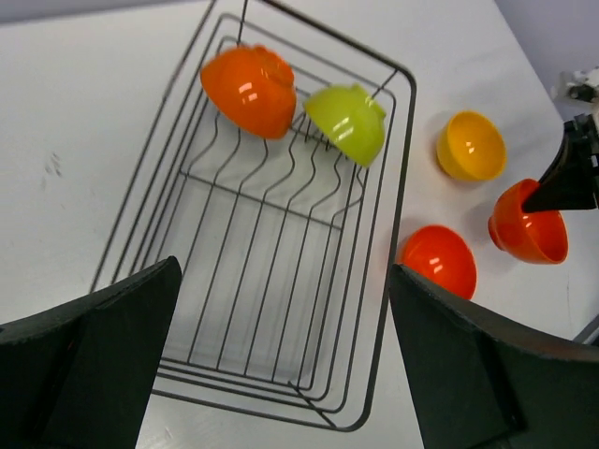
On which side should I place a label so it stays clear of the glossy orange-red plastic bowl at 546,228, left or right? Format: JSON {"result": "left"}
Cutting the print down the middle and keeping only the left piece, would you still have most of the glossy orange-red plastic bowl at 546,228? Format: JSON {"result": "no"}
